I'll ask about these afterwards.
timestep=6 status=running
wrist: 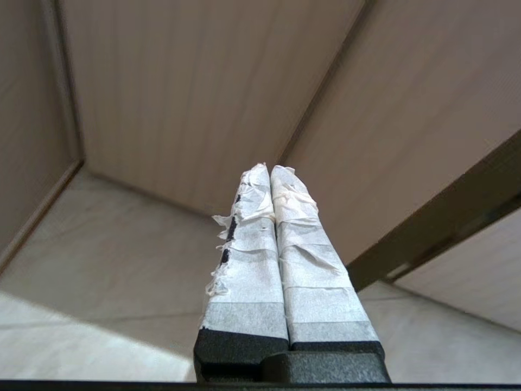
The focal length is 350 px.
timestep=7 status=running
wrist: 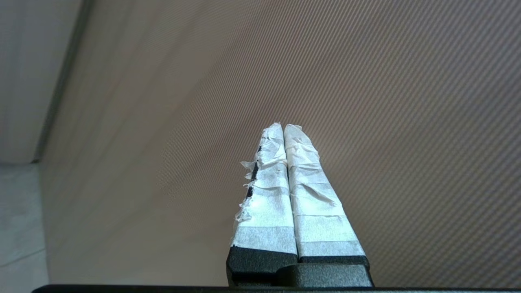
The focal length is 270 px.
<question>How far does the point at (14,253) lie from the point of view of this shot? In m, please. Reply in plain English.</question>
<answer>In camera coordinates, the point at (14,253) has a depth of 0.592 m.</answer>
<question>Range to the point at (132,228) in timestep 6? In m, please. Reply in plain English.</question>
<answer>From the lens, the point at (132,228) in timestep 6 is about 0.864 m away.</answer>
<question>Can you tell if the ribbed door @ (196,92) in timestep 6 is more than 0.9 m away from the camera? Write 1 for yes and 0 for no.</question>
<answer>0</answer>
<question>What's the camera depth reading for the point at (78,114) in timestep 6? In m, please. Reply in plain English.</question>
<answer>The point at (78,114) in timestep 6 has a depth from the camera of 0.705 m.</answer>
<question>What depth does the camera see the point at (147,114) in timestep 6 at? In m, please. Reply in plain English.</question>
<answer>The point at (147,114) in timestep 6 has a depth from the camera of 0.658 m.</answer>
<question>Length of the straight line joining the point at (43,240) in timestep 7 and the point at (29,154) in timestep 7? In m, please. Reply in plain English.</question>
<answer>The distance from the point at (43,240) in timestep 7 to the point at (29,154) in timestep 7 is 0.210 m.</answer>
